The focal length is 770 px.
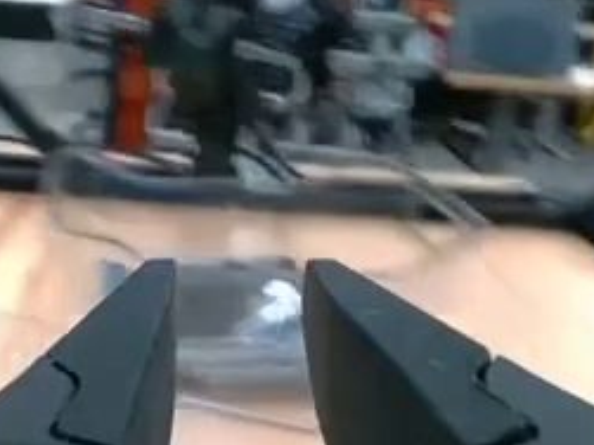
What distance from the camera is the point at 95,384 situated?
6.7cm

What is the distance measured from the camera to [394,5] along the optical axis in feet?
7.071

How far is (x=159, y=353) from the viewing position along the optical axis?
78mm

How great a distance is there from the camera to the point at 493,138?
249.9 cm

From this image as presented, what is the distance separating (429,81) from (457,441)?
2.320 metres

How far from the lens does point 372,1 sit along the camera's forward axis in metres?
2.143

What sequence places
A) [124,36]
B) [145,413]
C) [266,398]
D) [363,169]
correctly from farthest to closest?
[363,169] > [124,36] > [266,398] > [145,413]

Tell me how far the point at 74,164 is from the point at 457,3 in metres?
1.663

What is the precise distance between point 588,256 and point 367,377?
71.5 centimetres

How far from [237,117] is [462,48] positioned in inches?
64.10

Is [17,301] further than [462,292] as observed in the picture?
No

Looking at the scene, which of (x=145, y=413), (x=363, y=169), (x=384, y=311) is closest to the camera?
(x=145, y=413)

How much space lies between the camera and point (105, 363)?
71 millimetres

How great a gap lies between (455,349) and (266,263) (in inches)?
22.48

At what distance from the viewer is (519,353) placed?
0.565m

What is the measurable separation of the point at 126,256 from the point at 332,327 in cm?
56.0

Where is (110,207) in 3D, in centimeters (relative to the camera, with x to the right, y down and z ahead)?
(-18.4, -1.5, 73.6)

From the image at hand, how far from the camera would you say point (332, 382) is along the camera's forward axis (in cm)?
9.6

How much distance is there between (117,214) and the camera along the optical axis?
0.718 meters

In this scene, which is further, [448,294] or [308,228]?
[308,228]

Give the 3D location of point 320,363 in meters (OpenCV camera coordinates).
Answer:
(0.003, 0.017, 0.100)

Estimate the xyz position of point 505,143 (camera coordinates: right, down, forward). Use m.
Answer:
(0.634, -0.252, 2.509)

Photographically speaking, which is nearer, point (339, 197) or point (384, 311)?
point (384, 311)
